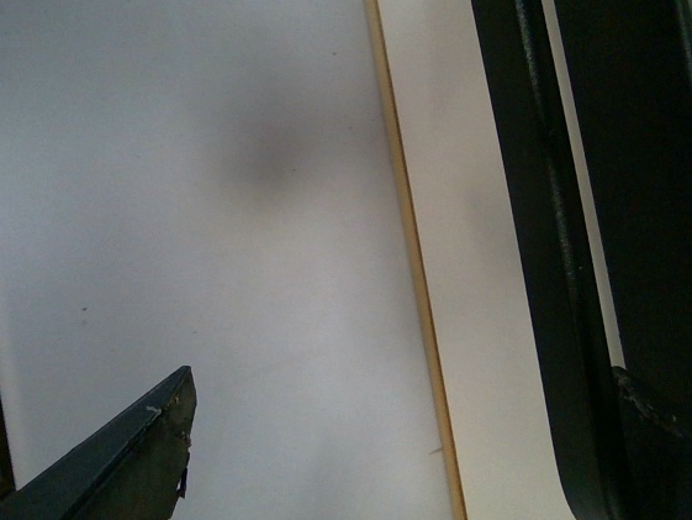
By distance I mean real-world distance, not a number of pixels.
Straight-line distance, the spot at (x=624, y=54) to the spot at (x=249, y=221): 0.174m.
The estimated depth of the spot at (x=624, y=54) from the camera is 0.088m.
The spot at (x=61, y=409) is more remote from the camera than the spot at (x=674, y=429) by 0.123m.
